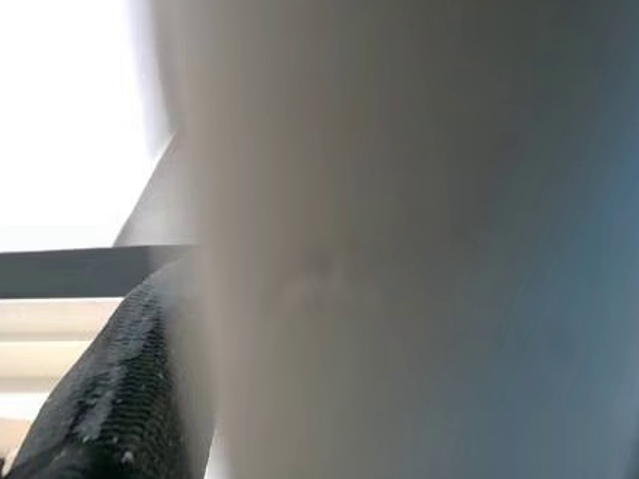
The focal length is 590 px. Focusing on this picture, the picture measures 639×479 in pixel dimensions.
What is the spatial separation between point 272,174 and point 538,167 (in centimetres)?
2.5

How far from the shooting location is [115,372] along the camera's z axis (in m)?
0.07

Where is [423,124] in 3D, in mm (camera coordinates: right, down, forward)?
(9, -10, 52)

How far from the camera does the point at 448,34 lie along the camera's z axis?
0.163 ft

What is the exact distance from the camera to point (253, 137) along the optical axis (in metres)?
0.06

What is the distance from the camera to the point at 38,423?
0.06 meters

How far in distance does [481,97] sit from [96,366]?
50 millimetres

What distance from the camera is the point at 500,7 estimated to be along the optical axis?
0.05m

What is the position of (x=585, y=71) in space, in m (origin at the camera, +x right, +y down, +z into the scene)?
(0.024, -0.015, 0.053)

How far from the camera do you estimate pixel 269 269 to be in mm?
62

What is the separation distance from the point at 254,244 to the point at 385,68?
2.3 cm

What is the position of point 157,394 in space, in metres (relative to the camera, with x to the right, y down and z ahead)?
(-0.019, 0.018, 0.069)

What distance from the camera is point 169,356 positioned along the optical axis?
0.233 feet

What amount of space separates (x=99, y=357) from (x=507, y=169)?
0.05 metres

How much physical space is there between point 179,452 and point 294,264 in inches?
1.09

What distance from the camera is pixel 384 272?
58mm

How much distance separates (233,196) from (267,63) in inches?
0.59

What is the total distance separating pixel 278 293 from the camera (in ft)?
0.20
